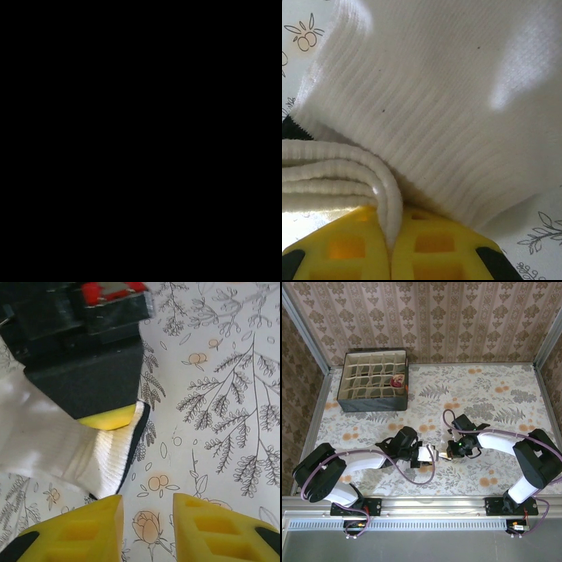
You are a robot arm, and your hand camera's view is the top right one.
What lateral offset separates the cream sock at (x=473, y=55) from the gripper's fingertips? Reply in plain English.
Measured sideways from the fingers, the position of the cream sock at (x=473, y=55) is 2.0 cm to the right.

